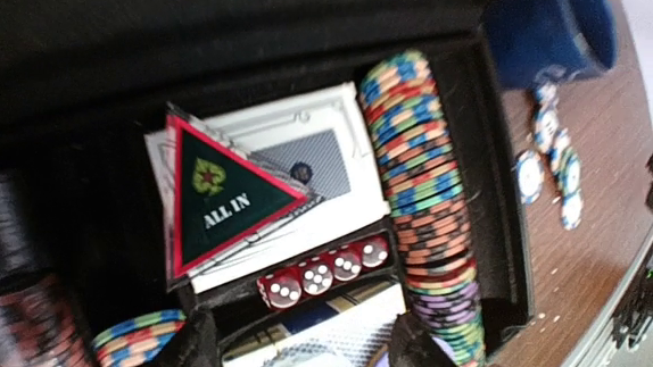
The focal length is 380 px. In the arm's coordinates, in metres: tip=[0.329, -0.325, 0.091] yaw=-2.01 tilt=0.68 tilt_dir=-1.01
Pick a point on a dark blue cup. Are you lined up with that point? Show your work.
Dark blue cup: at (551, 24)
Where the gripper would land if lowered vertically: (244, 282)
Offset right in the picture ≈ 0.155 m
Offset up in the picture ≈ 0.125 m
Picture right, in the arm's axes = (cos(yaw), sin(yaw)) = (cos(-2.01), sin(-2.01)) = (-0.425, -0.905)
Picture up, in the arm's axes = (-sin(yaw), cos(yaw)) = (0.905, -0.425)
Move = offset right · picture right + offset up · picture up = 0.155 · (-0.425, -0.905) + 0.125 · (0.905, -0.425) = (0.047, -0.193) m
Goal = tip + move = (0.329, -0.325) + (0.047, -0.193) = (0.376, -0.518) m
Distance to move = √(0.047² + (-0.193)²) = 0.199 m
Lined up (within 0.02 m)? 0.199 ≥ 0.02, so no
